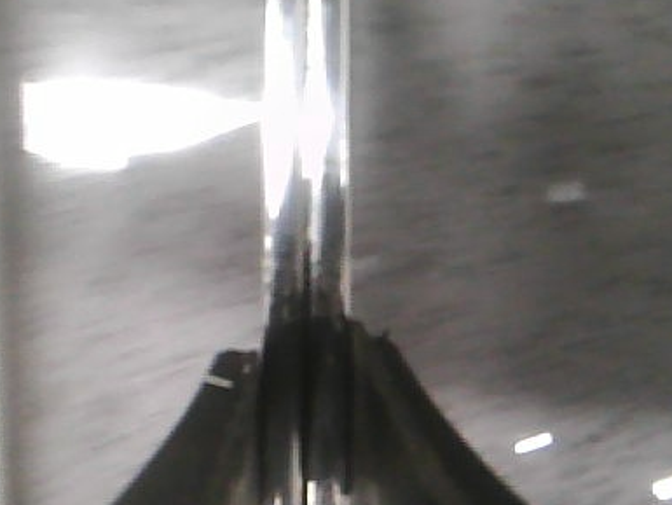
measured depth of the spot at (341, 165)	10.7 centimeters
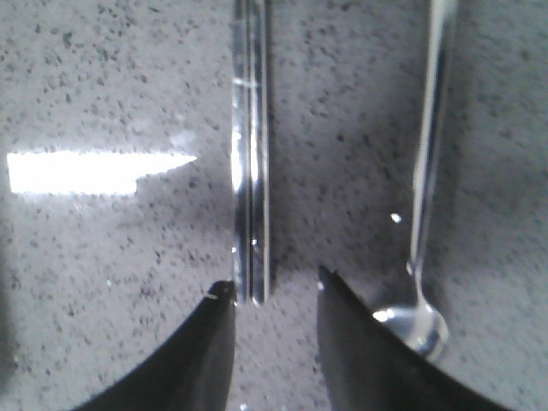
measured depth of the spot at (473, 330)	17.2 centimeters
